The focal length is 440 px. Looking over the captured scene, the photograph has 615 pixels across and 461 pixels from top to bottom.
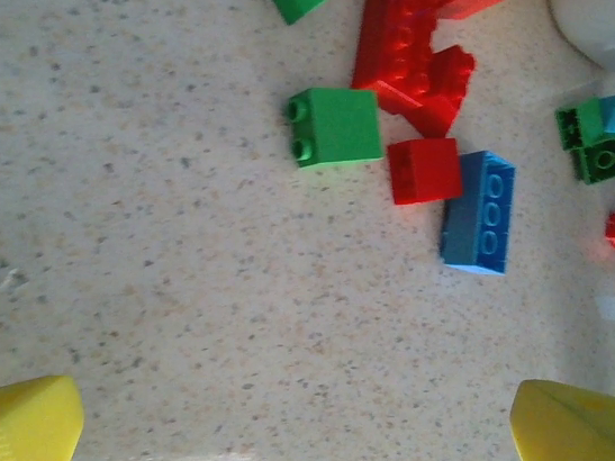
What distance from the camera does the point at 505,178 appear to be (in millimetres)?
256

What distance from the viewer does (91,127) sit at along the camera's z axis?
0.473 feet

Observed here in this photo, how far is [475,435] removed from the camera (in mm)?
268

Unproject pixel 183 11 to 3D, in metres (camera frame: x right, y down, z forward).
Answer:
(-0.047, -0.083, 0.165)

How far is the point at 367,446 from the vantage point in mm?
215

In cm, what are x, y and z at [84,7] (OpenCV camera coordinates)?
(-7.5, -7.5, 14.4)

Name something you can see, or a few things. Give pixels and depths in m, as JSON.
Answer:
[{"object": "worktop", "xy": [155, 252], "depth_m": 0.156}]

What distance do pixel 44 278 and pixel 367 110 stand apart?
145 mm

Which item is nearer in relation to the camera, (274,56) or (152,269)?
(152,269)

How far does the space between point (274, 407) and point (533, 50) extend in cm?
30.3

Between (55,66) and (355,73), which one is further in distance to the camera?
(355,73)

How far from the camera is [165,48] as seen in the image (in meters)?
0.160

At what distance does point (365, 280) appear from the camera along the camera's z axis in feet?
0.713

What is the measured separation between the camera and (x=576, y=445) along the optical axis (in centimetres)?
7.5

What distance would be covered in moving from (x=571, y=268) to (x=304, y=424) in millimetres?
268

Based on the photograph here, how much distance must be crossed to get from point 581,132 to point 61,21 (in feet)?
1.118

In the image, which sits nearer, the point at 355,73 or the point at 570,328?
the point at 355,73

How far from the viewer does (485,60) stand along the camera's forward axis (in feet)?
0.932
